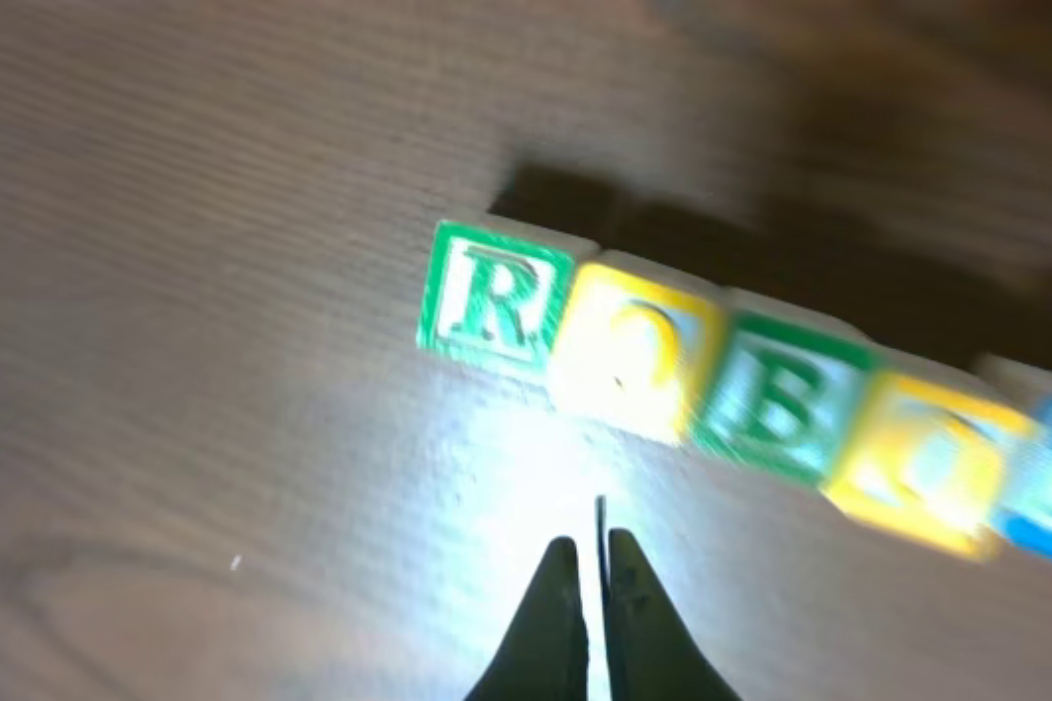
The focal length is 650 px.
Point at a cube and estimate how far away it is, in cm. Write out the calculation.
Position in the image: (642, 325)
Edge pixels: (563, 322), (710, 369)
Apparent size = √((710 − 563)² + (369 − 322)²) = 154 px
True size ≈ 3.1 cm
Distance from the camera = focal length × true size / apparent size = 650 × 3.1 / 154 = 13.1 cm
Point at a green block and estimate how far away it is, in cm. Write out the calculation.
Position in the image: (791, 377)
Edge pixels: (759, 466), (809, 330)
Apparent size = √((809 − 759)² + (466 − 330)²) = 145 px
True size ≈ 2.9 cm
Distance from the camera = focal length × true size / apparent size = 650 × 2.9 / 145 = 13.0 cm
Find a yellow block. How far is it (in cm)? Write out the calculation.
Position in the image: (920, 476)
Edge pixels: (852, 436), (1002, 487)
Apparent size = √((1002 − 852)² + (487 − 436)²) = 158 px
True size ≈ 2.9 cm
Distance from the camera = focal length × true size / apparent size = 650 × 2.9 / 158 = 11.9 cm
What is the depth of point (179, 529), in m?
0.203
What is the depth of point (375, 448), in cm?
18.2
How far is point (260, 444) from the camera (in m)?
0.190
